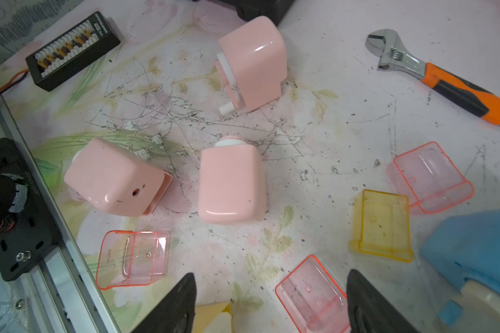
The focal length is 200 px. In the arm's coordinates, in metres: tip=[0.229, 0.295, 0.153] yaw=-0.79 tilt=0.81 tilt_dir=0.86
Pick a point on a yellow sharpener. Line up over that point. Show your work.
Yellow sharpener: pixel (213, 327)
Spot straight below the gripper: (278, 262)
Error right in the image ≈ -0.050 m
Error up in the image ≈ -0.041 m
Image right, in the arm's axes = (cos(yaw), sin(yaw)) = (cos(-0.79), sin(-0.79)) = (0.704, -0.710)
Image up, in the arm's axes = (-sin(yaw), cos(yaw)) = (0.710, 0.704)
Move = error right × image right + error up × image up = -0.050 × (0.704, -0.710) + (-0.041) × (0.710, 0.704) = (-0.064, 0.007) m
Goal = tip + move = (0.229, 0.295) + (-0.064, 0.007) = (0.165, 0.302) m
Distance to move = √((-0.064)² + 0.007²) = 0.064 m
Lined up to begin with (within 0.02 m)? 0.064 ≥ 0.02, so no
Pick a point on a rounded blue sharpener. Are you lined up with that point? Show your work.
Rounded blue sharpener: pixel (491, 257)
Spot straight below the gripper: (278, 262)
Error right in the image ≈ 0.152 m
Error up in the image ≈ 0.010 m
Image right, in the arm's axes = (cos(yaw), sin(yaw)) = (cos(-0.79), sin(-0.79)) = (0.704, -0.710)
Image up, in the arm's axes = (-sin(yaw), cos(yaw)) = (0.710, 0.704)
Move = error right × image right + error up × image up = 0.152 × (0.704, -0.710) + 0.010 × (0.710, 0.704) = (0.114, -0.101) m
Goal = tip + move = (0.229, 0.295) + (0.114, -0.101) = (0.343, 0.194) m
Distance to move = √(0.114² + (-0.101)²) = 0.152 m
Lined up (within 0.02 m)? 0.152 ≥ 0.02, so no
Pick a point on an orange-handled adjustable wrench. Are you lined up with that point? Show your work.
Orange-handled adjustable wrench: pixel (446, 82)
Spot straight below the gripper: (278, 262)
Error right in the image ≈ 0.208 m
Error up in the image ≈ 0.195 m
Image right, in the arm's axes = (cos(yaw), sin(yaw)) = (cos(-0.79), sin(-0.79)) = (0.704, -0.710)
Image up, in the arm's axes = (-sin(yaw), cos(yaw)) = (0.710, 0.704)
Move = error right × image right + error up × image up = 0.208 × (0.704, -0.710) + 0.195 × (0.710, 0.704) = (0.285, -0.010) m
Goal = tip + move = (0.229, 0.295) + (0.285, -0.010) = (0.514, 0.285) m
Distance to move = √(0.285² + (-0.010)²) = 0.285 m
Lined up (within 0.02 m)? 0.285 ≥ 0.02, so no
